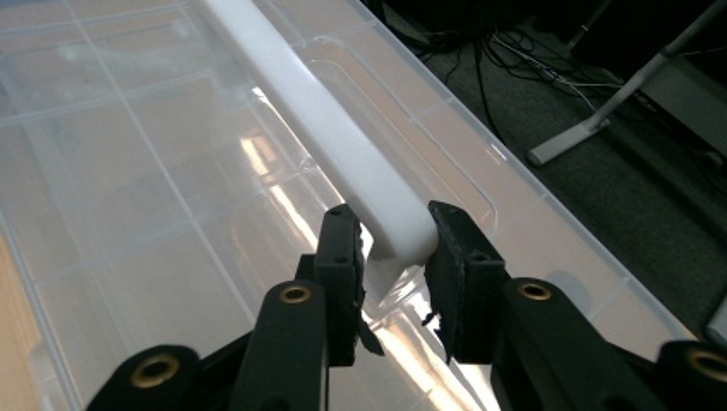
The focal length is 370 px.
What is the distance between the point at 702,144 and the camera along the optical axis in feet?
5.16

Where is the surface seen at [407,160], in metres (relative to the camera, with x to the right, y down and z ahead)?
(0.046, -0.047, 0.388)

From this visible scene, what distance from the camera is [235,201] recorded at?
0.32 meters

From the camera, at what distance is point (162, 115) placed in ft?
1.16

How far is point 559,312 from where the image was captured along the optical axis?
0.06m

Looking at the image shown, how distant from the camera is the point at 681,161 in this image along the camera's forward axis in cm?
155.7

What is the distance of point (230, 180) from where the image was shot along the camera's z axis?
0.33 meters

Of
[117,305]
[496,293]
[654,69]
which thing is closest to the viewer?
[496,293]

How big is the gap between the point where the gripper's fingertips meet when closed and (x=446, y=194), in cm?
27.4

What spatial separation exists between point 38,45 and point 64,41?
21 millimetres

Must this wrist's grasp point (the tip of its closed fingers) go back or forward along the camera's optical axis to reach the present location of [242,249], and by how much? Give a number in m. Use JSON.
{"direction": "forward", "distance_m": 0.191}

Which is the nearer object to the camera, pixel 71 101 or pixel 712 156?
pixel 71 101

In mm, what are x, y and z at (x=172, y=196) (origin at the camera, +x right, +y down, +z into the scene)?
(-161, -8, 314)

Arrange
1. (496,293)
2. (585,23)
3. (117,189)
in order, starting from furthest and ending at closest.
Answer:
1. (585,23)
2. (117,189)
3. (496,293)

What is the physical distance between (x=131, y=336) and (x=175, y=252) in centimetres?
6.6

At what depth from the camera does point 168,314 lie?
0.879ft

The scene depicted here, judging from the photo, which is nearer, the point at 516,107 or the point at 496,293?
the point at 496,293

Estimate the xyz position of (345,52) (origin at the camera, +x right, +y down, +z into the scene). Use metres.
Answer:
(-0.021, -0.188, 0.455)

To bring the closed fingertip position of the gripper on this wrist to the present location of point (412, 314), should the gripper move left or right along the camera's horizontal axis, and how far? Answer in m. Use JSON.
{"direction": "right", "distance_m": 0.032}

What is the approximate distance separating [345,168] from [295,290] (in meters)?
0.04

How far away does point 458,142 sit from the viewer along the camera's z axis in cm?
41.4

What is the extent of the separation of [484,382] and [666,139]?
73.18 inches

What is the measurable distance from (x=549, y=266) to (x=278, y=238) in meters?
0.26

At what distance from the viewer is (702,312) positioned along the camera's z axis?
119.5 cm

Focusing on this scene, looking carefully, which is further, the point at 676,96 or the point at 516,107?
the point at 516,107

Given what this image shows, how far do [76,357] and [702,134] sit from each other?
67.24 inches

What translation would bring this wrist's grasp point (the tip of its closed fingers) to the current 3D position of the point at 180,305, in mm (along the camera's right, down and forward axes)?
(-142, 67, 160)
